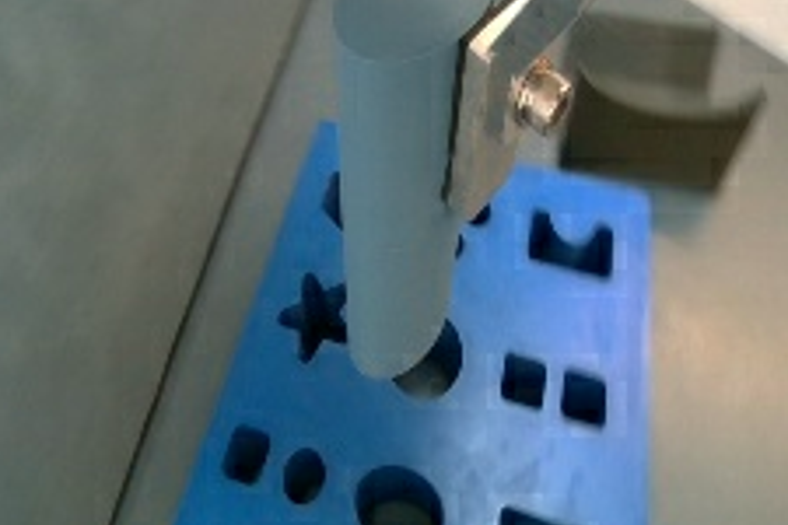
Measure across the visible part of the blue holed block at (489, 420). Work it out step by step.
Physical size ≈ 22.5 cm
Edges: (235, 361), (644, 456)
Size in the image = √((644 - 235)² + (456 - 361)²) = 420 px
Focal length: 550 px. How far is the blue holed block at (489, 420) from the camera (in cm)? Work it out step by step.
Depth = focal length × physical size / size in the image = 550 × 22.5 / 420 = 29.5 cm
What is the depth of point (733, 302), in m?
0.371
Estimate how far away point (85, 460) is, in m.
0.319
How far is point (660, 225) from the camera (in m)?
0.401
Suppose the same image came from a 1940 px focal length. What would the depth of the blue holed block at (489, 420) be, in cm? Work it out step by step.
Depth = focal length × physical size / size in the image = 1940 × 22.5 / 420 = 103.9 cm
